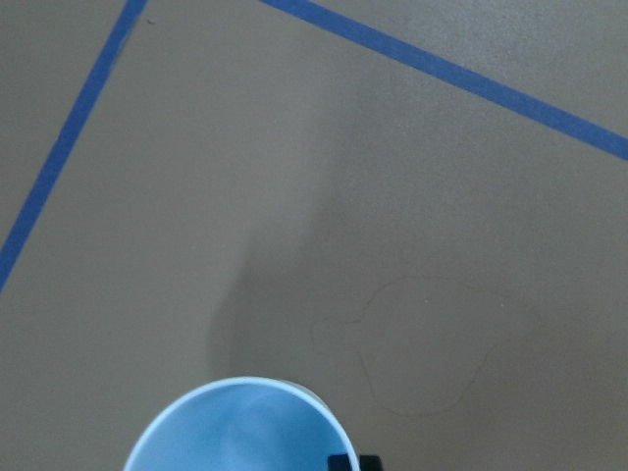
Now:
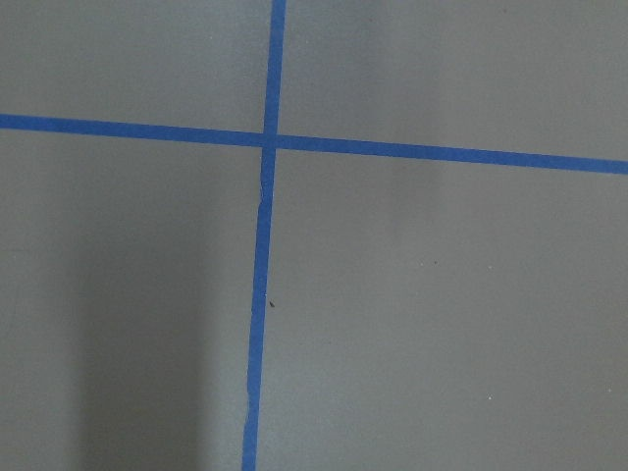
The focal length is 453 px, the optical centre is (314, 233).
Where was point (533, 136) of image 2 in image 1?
out of view
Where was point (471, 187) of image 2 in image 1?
out of view
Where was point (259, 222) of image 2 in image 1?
out of view
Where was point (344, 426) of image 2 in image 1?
out of view
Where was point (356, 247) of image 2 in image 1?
out of view
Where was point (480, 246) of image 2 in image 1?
out of view
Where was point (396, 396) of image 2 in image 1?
out of view
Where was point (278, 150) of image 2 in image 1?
out of view
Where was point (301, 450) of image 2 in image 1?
out of view
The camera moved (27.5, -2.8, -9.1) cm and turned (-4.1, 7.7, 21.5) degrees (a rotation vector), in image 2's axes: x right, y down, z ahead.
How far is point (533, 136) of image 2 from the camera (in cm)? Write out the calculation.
Same point in image 1: out of view, so can't triangulate
Depth ≈ 34.9 cm
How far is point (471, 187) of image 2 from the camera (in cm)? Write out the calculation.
Same point in image 1: out of view, so can't triangulate
Depth ≈ 34.6 cm
